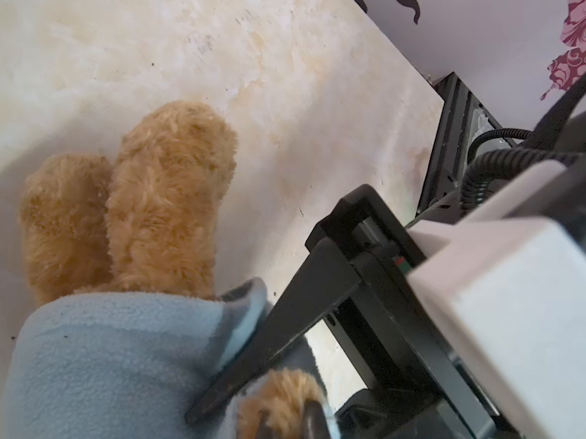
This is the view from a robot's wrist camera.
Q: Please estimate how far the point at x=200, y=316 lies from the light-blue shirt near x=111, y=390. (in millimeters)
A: That's roughly 37 mm.
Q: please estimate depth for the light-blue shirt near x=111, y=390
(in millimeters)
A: Roughly 113 mm.
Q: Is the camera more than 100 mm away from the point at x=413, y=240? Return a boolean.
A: True
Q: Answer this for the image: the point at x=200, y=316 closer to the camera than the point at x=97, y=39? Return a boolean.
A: True
